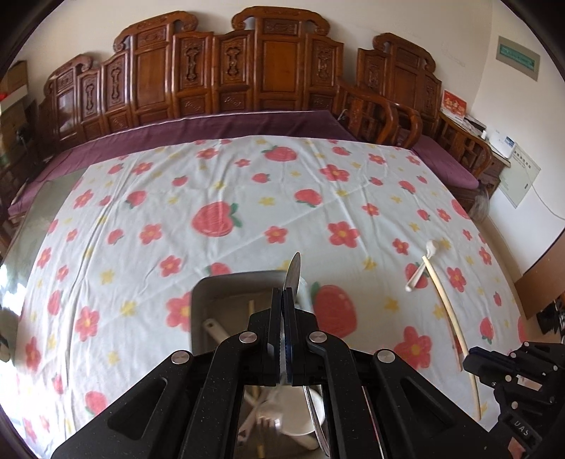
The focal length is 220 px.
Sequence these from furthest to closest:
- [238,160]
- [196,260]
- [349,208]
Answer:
[238,160]
[349,208]
[196,260]

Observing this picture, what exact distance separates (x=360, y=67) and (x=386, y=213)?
1093mm

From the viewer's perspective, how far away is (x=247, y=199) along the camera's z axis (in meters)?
0.377

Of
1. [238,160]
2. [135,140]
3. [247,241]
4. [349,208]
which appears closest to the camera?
[247,241]

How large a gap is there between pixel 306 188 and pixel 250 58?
3.111ft

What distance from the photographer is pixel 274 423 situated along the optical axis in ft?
0.498

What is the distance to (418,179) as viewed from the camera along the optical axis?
1.640 feet

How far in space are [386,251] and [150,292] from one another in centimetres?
36.4

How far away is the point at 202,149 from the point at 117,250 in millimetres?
326

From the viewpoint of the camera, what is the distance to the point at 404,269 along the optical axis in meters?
0.309

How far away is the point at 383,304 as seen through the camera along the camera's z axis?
0.269 meters

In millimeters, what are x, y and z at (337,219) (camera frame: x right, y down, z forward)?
(95, -36, 364)

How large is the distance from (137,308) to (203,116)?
3.298ft

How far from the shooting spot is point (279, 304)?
4.13 inches

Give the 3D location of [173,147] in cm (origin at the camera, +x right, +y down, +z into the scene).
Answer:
(-29.2, -25.0, 49.3)

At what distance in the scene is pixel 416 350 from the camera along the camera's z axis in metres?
0.226

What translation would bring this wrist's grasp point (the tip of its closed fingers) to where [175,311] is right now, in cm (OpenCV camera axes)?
(-13.4, 5.4, 11.0)

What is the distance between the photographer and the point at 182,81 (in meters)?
0.817

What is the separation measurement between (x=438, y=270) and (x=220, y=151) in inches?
20.95

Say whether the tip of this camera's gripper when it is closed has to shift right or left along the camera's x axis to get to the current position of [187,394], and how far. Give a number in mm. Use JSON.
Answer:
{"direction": "left", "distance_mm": 31}

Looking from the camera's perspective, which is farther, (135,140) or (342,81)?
(342,81)

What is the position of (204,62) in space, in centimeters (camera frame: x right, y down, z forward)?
(-39.8, -91.4, 78.0)

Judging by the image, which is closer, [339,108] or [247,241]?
[247,241]

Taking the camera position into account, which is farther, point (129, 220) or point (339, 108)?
point (339, 108)

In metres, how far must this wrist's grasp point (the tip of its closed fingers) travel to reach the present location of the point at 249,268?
0.166

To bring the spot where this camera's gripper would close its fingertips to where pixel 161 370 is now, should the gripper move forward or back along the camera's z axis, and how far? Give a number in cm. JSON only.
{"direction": "back", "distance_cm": 7.5}

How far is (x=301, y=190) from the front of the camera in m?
0.404
